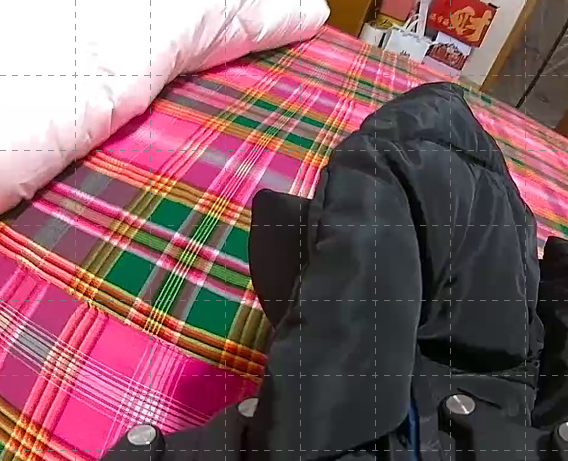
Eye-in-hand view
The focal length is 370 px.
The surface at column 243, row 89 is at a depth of 22.3 inches.
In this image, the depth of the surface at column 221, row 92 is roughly 21.4 inches.
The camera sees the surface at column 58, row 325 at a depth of 9.5 inches.
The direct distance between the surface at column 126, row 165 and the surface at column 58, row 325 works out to 7.6 inches.
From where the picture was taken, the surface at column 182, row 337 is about 10.4 inches away.
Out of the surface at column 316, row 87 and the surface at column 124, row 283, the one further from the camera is the surface at column 316, row 87.
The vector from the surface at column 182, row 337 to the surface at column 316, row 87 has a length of 20.6 inches.
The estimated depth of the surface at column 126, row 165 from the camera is 14.8 inches.
